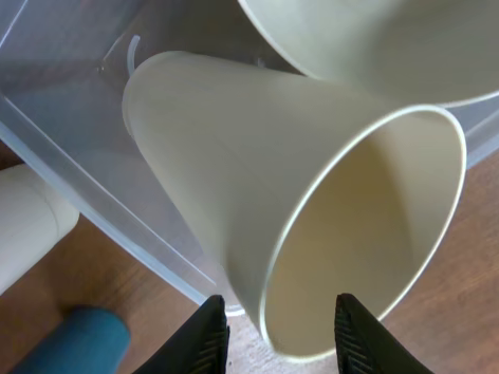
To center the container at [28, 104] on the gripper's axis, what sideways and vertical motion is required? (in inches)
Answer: The gripper should go 5.3 inches to the left and 1.3 inches up.
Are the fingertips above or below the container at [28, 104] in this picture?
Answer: The fingertips appear below the container at [28, 104] in the picture.
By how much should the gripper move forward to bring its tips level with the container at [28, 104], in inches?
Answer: 4.4 inches from the fingertips.
